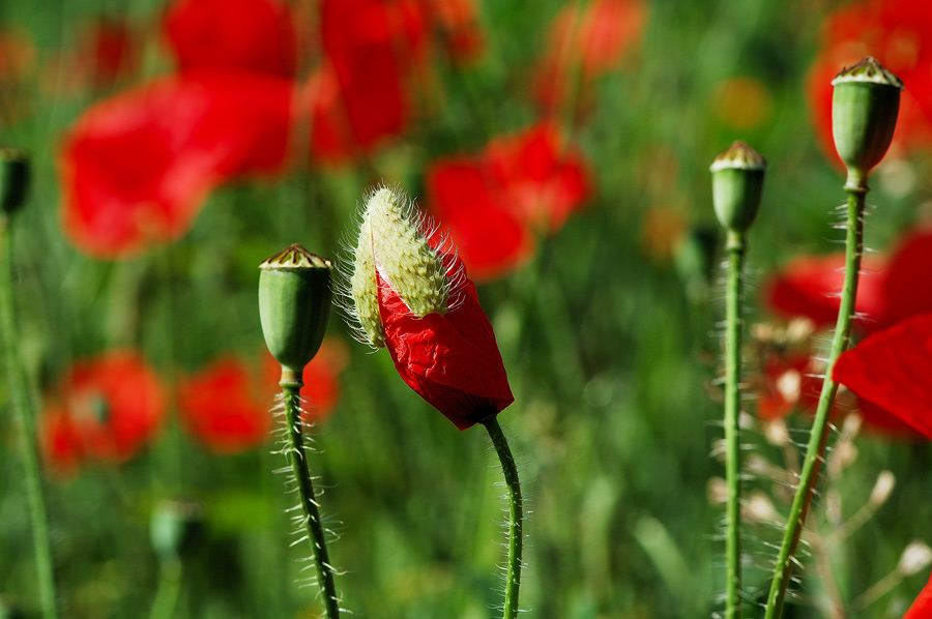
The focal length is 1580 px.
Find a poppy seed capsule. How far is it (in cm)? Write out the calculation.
Pixel: (294, 306)
Opposite edges: (291, 379), (296, 244)
Size in pixels = √((296 - 291)² + (379 - 244)²) = 135 px
Actual size ≈ 1.7 cm
Depth = focal length · actual size / size in pixels = 1580 · 1.7 / 135 = 19.9 cm
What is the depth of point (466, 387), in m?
0.195
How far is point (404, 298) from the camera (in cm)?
19.6
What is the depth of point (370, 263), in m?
0.198
